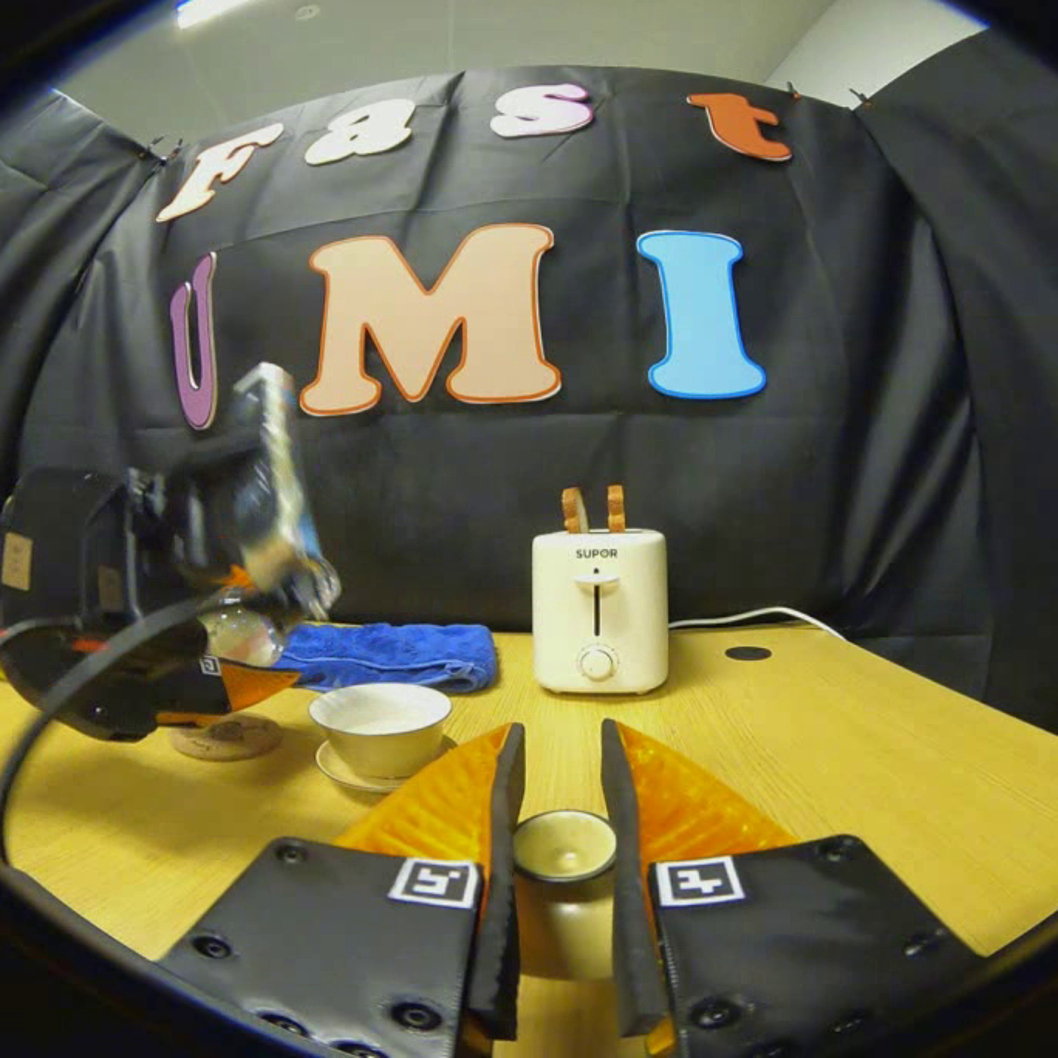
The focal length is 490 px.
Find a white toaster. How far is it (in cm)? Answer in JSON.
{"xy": [599, 568], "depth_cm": 43.6}
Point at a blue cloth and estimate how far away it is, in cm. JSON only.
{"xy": [440, 658], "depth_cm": 47.3}
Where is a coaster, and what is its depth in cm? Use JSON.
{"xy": [330, 761], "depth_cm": 26.1}
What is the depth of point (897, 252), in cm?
60.0
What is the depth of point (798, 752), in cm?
28.6
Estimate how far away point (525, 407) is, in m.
0.664
